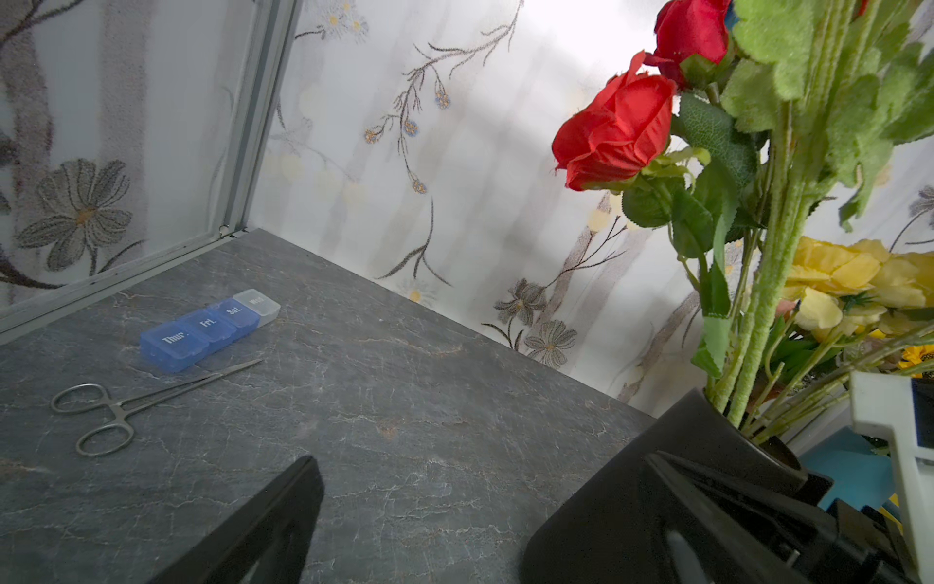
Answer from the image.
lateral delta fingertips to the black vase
right: 0.082 meters
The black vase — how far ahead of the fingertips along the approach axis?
approx. 0.069 meters
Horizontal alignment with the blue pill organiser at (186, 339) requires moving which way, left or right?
left
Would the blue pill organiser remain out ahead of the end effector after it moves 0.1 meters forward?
yes
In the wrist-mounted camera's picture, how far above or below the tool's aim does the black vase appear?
down: 0.173 meters
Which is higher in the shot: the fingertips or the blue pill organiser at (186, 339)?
the blue pill organiser at (186, 339)
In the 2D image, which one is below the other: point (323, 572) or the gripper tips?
point (323, 572)
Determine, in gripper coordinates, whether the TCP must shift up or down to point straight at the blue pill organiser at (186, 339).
down
